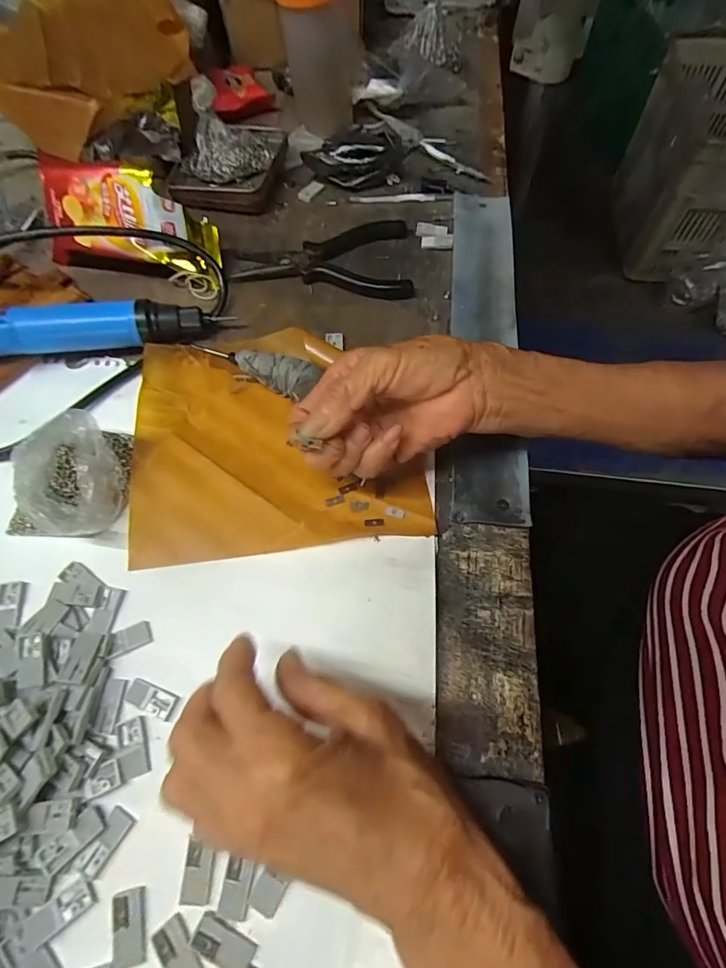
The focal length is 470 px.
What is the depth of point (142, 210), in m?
0.36
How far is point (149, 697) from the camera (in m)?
0.26
